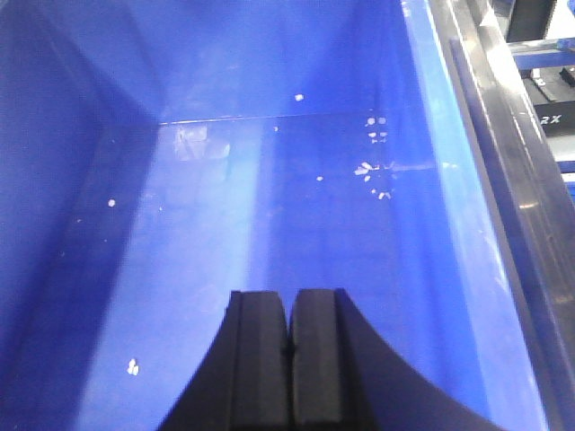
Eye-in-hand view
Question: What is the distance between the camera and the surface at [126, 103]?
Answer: Close to 483 millimetres.

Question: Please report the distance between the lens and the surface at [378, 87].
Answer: Close to 453 millimetres.

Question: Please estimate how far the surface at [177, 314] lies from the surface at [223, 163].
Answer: Straight line: 164 millimetres.

